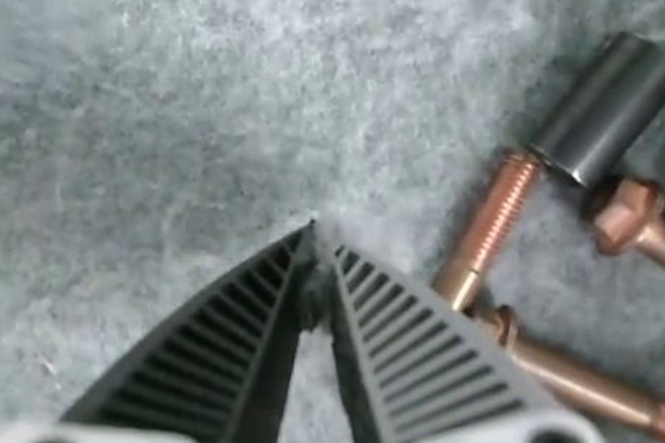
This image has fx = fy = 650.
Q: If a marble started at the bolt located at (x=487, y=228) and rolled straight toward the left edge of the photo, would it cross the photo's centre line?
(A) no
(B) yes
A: (B) yes
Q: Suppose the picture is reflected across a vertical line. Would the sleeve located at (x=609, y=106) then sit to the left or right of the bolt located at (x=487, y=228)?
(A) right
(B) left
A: (B) left
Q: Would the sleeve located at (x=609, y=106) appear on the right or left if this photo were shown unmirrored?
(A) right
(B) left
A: (A) right
